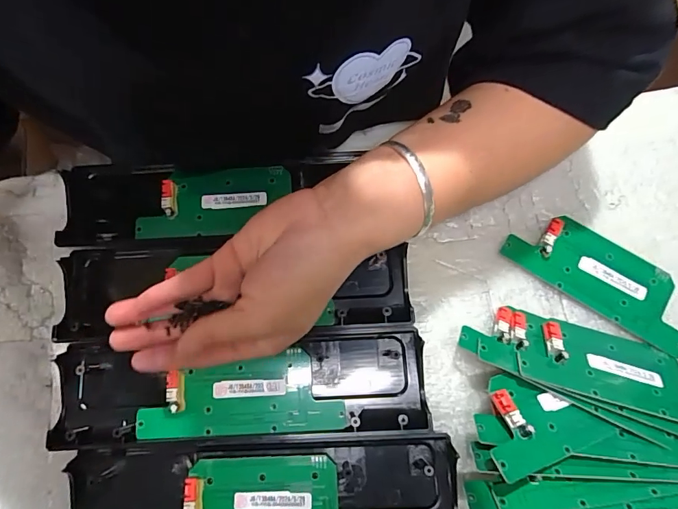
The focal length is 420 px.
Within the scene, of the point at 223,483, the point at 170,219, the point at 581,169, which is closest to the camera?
the point at 223,483

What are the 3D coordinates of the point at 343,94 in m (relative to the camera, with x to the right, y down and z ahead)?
(0.002, -0.085, 0.224)

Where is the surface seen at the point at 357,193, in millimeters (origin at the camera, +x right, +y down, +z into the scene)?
(9, -32, 222)

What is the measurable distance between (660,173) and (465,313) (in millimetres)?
193

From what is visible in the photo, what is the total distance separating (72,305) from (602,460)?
0.362 metres

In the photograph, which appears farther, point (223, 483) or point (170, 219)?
point (170, 219)

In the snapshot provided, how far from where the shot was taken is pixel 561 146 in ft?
0.847

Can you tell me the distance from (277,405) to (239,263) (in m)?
0.107

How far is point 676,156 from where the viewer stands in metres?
0.349

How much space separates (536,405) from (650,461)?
6.6 cm

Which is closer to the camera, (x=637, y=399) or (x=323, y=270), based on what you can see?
(x=323, y=270)

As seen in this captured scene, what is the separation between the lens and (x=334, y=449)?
0.285 meters

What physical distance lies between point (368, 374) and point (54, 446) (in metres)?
0.213

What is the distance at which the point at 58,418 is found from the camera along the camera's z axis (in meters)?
0.284

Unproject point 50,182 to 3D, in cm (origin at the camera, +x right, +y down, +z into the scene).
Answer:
(-23.3, -5.8, 32.7)

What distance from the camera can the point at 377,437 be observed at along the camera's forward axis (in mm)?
281

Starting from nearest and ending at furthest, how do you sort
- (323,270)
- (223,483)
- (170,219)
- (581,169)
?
(323,270)
(223,483)
(170,219)
(581,169)

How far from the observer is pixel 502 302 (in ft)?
1.032

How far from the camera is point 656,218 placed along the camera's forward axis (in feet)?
1.098

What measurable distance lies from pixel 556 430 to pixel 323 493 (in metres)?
0.148

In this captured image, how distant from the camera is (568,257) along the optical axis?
32.1cm

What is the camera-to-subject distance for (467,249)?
1.060 ft

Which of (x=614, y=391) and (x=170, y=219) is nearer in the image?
(x=614, y=391)
